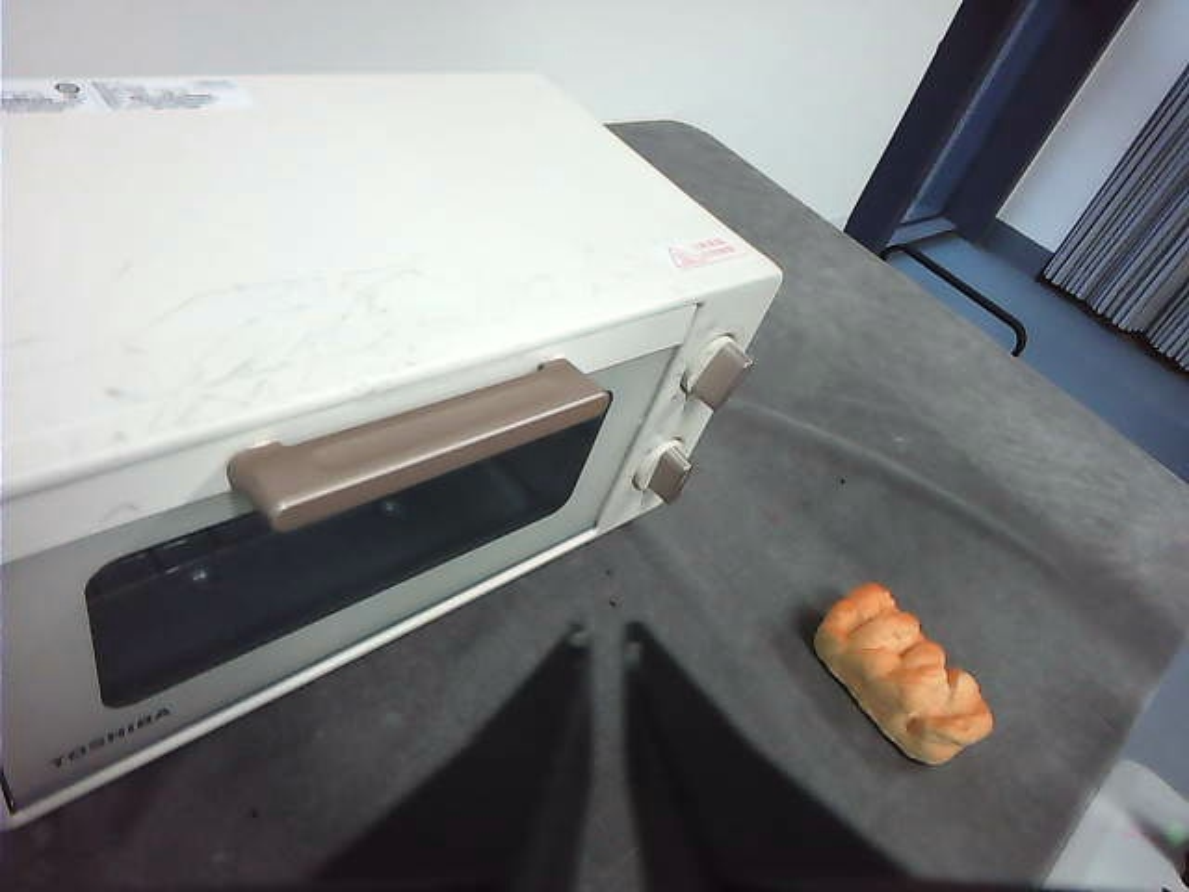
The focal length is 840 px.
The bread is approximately 57 millimeters in width.
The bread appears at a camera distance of 477 millimeters.
